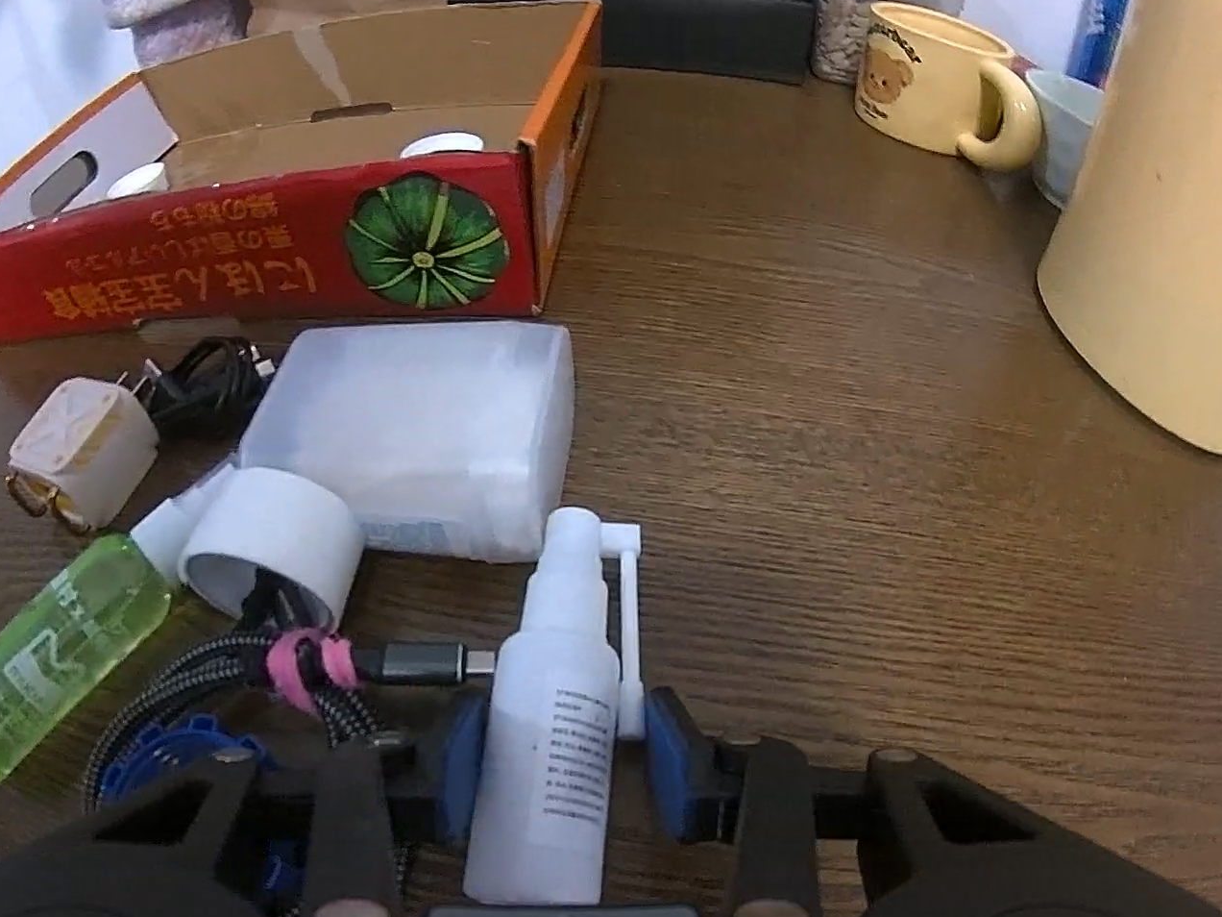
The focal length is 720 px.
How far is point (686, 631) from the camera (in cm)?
18.5
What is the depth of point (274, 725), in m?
0.174
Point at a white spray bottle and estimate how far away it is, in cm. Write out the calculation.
Position in the image: (552, 711)
Edge pixels: (490, 700), (618, 715)
Size in the image = √((618 - 490)² + (715 - 700)²) = 129 px
True size ≈ 2.5 cm
Depth = focal length × true size / size in the image = 720 × 2.5 / 129 = 14.0 cm
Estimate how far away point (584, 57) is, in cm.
27.7
